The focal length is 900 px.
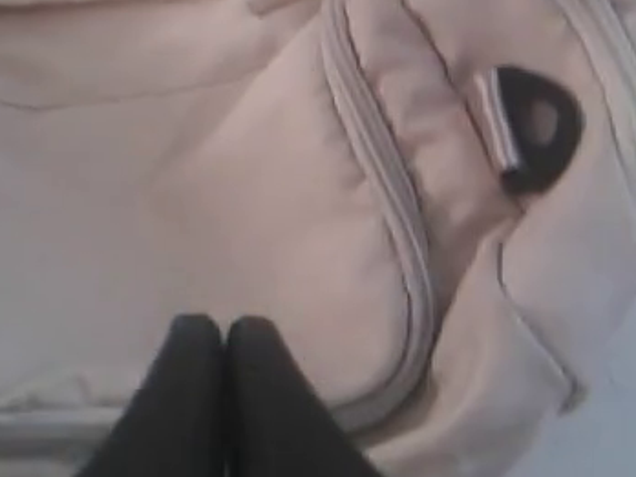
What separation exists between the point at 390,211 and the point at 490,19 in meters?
0.075

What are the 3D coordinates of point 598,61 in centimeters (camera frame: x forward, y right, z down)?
(28.9, 8.7, -5.6)

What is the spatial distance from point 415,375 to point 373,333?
20 millimetres

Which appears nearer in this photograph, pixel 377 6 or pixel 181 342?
pixel 181 342

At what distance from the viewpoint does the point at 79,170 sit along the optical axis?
0.430 meters

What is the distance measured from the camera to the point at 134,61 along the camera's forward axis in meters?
0.444

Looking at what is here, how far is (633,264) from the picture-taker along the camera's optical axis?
11.06 inches

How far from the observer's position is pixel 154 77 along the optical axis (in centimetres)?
43.6

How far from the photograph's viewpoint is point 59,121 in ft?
1.450

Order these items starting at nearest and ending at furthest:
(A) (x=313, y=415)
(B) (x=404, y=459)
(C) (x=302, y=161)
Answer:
(A) (x=313, y=415)
(B) (x=404, y=459)
(C) (x=302, y=161)

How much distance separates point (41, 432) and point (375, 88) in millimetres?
167

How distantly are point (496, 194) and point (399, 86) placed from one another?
54 millimetres

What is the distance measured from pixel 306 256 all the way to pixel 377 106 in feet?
0.202

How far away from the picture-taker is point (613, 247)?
281 millimetres

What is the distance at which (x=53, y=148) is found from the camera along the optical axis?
1.425 ft

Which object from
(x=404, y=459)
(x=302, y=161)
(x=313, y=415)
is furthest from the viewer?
(x=302, y=161)

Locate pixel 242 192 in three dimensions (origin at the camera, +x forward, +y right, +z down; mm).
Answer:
(380, -32, -19)

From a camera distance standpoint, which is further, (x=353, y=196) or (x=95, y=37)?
(x=95, y=37)

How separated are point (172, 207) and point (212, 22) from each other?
0.335 ft

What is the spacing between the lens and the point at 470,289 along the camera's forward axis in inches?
10.98

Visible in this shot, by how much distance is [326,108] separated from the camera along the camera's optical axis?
0.345 m

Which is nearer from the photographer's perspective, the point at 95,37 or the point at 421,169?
the point at 421,169

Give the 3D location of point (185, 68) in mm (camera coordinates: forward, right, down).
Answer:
(432, -64, -83)
